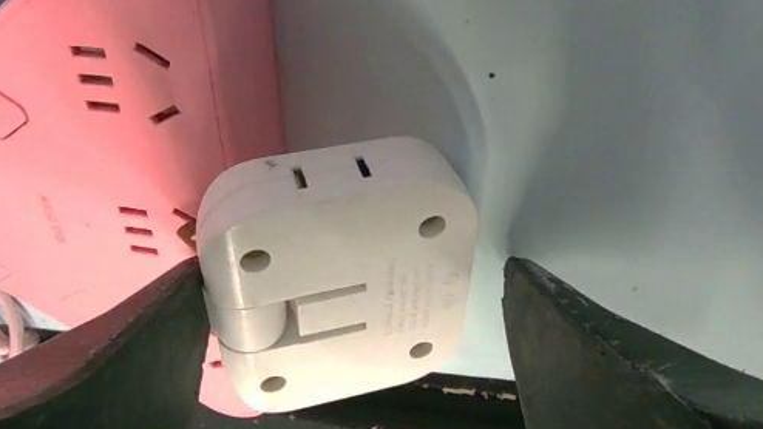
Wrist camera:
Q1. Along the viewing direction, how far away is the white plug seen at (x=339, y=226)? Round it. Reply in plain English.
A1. That's 12 cm.

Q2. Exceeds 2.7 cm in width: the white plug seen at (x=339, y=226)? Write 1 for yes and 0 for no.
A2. 1

